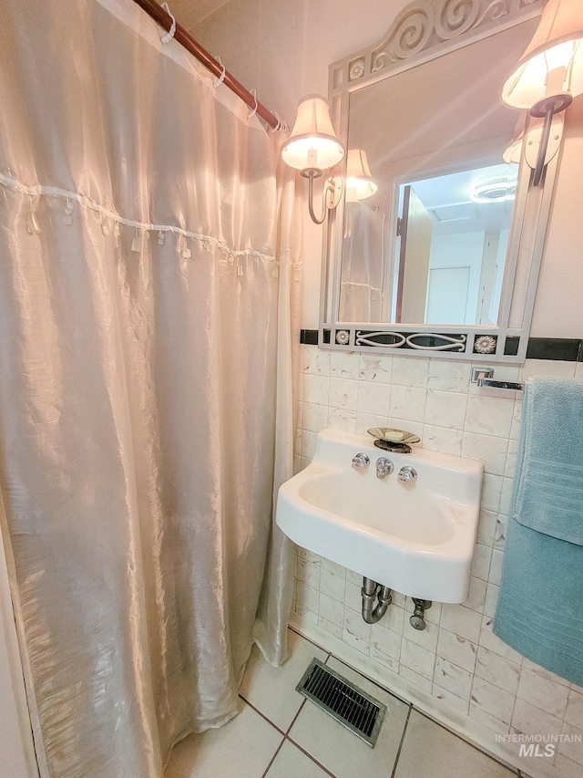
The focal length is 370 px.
depth reading for the chrome drain pipe at x=371, y=598: 97 centimeters
Euclidean the spot at x=496, y=3–the chrome drain pipe at x=371, y=598: 138 centimeters
the spot at x=557, y=398 camera range: 73 centimeters
the spot at x=422, y=666 z-depth: 104 centimeters
camera depth of the spot at x=496, y=3: 78 centimeters
range to the spot at x=488, y=136: 82 centimeters
